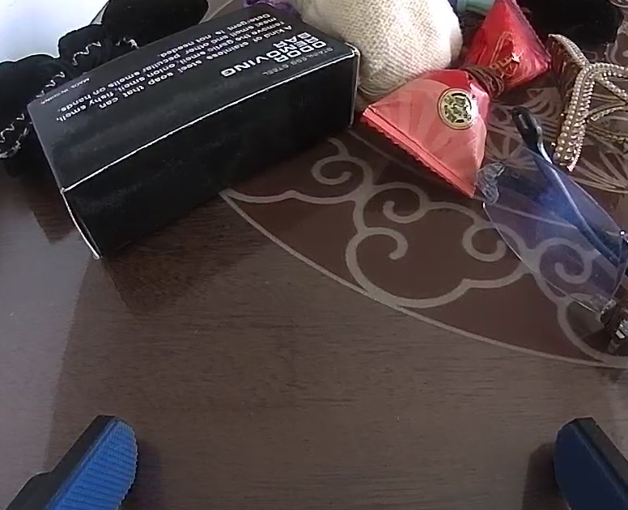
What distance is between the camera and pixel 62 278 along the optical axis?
150mm

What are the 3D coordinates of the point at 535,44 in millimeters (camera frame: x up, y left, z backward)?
(94, -96, -192)

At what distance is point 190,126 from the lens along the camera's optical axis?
138 millimetres

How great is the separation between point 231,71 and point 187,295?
0.072 metres

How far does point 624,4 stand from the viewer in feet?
0.923

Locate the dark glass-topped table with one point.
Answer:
[274, 367]

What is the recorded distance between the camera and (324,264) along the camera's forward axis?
0.147 m

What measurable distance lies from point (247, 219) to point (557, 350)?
0.336 feet

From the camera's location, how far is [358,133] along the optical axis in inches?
7.22

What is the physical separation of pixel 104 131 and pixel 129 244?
37mm

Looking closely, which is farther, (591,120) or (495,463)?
(591,120)

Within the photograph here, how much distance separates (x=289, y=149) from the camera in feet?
0.561

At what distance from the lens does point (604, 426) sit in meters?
0.111

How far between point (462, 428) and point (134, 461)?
82 millimetres

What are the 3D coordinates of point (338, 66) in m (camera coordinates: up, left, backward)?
(0.062, -0.008, -0.158)

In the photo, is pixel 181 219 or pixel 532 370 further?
pixel 181 219

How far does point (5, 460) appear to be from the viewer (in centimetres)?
11.3
